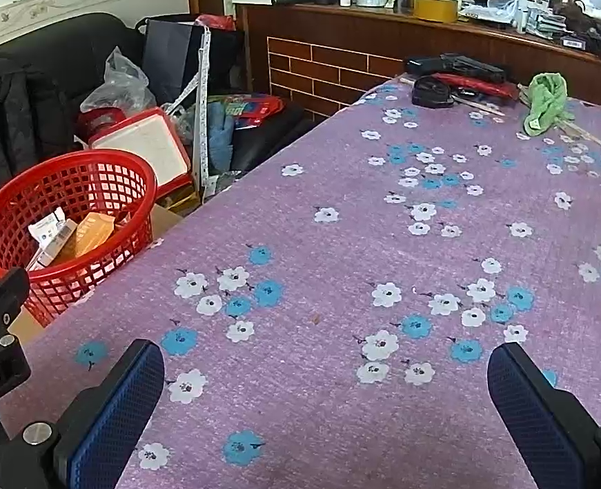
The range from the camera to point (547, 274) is 0.325 m.
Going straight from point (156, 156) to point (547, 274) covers 0.840 m.
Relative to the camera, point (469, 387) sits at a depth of 0.251 m.
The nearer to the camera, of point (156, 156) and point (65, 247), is point (65, 247).
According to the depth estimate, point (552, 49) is 0.721 m from the camera.
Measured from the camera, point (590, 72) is 0.704 m away.
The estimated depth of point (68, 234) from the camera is 0.425 m.
